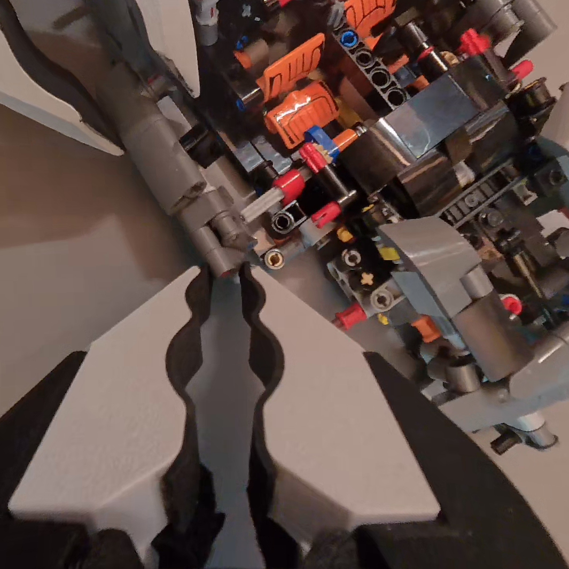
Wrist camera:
Which is the more faraway one, the spot at (100, 215) or the spot at (138, 318)?
The spot at (100, 215)

What's the camera's distance to the spot at (53, 80), in cm?
11.1 cm

How far is the spot at (474, 449) from me, looking through this camera, in cm?
7.7 cm

Camera-wise, the spot at (56, 390) or the spot at (118, 30), which is closer?
The spot at (56, 390)

How far away does the spot at (359, 311) sit from the point where this was shot, in cm?
14.8 cm

